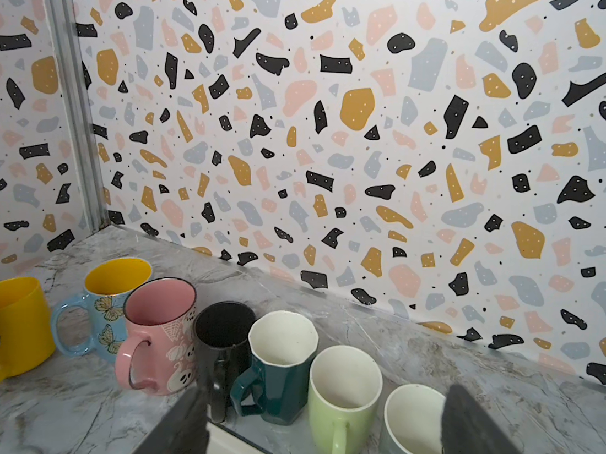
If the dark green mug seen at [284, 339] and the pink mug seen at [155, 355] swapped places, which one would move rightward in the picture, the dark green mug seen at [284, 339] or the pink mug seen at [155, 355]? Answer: The pink mug
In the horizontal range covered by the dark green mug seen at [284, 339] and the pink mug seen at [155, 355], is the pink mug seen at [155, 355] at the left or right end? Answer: Left
